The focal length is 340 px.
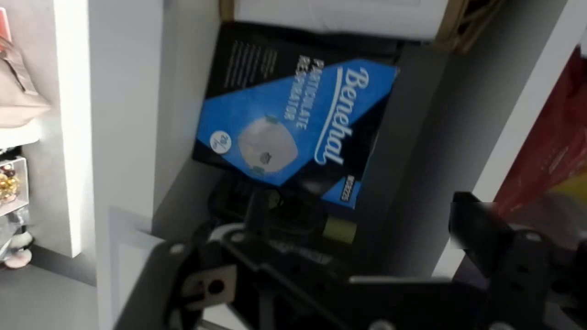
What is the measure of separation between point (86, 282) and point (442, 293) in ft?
2.86

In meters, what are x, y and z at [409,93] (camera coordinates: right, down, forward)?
(0.153, -0.098, 0.455)

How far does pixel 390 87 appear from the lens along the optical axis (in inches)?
11.19

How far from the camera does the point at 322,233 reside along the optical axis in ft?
1.31

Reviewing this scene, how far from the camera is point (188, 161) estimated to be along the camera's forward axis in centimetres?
32.6

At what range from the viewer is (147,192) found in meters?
0.28

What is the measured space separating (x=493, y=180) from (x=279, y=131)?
0.568 ft

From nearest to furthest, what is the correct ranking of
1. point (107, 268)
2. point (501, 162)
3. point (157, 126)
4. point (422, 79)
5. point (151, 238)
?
point (501, 162), point (157, 126), point (151, 238), point (107, 268), point (422, 79)

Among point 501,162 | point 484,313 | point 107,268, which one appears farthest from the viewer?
point 107,268

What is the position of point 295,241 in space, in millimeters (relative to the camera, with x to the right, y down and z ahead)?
(-1, 88, 387)

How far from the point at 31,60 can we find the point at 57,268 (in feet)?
1.51

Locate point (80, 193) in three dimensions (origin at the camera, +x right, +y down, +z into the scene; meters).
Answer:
(-0.449, 0.057, 0.703)

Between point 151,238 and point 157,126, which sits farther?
point 151,238

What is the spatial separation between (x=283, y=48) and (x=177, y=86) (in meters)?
0.10

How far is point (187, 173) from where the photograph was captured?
328 millimetres

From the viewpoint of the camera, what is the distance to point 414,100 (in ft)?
1.49

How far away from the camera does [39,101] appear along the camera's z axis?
59.8 centimetres

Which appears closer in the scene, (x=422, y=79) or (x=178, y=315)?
(x=178, y=315)

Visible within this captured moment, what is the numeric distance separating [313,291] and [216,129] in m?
0.25

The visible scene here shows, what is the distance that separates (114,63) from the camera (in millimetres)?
243

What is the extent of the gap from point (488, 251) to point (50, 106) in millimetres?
736

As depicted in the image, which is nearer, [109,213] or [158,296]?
[158,296]

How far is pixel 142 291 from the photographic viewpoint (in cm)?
8.9
